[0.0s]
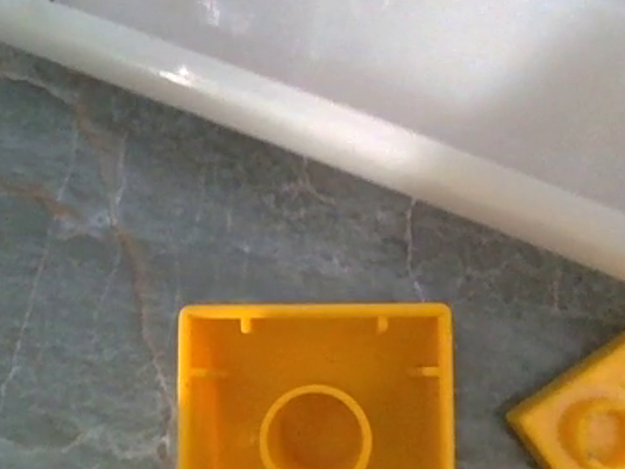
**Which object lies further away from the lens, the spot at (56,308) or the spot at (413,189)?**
I think the spot at (56,308).

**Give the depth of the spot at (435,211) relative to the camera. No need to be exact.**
Roughly 10 centimetres.

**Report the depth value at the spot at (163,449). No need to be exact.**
Estimated at 10 centimetres.

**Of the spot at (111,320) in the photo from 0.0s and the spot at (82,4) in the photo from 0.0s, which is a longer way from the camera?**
The spot at (111,320) in the photo from 0.0s, by depth.

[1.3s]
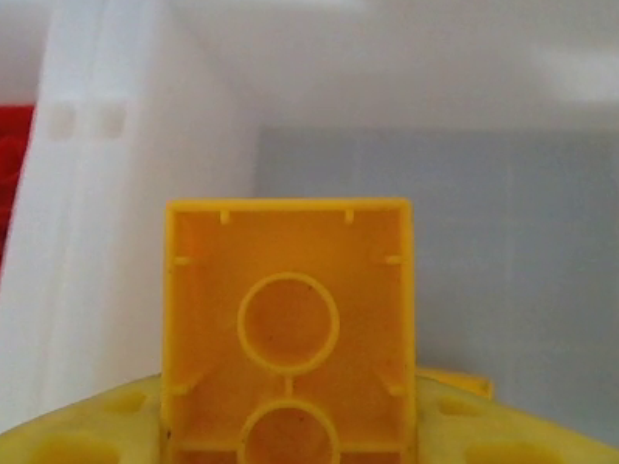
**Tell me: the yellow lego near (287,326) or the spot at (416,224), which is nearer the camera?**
The yellow lego near (287,326) is nearer the lens.

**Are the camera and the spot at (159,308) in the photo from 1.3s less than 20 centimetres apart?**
yes

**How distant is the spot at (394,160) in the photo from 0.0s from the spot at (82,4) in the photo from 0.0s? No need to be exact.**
About 4 centimetres.

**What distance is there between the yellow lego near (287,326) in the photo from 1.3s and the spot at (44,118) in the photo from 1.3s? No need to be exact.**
Roughly 6 centimetres.

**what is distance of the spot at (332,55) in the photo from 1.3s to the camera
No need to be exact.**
The depth is 12 centimetres.

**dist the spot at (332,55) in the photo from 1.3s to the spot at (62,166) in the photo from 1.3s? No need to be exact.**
6 centimetres

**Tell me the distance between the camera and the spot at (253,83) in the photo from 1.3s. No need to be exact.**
Its depth is about 14 centimetres.

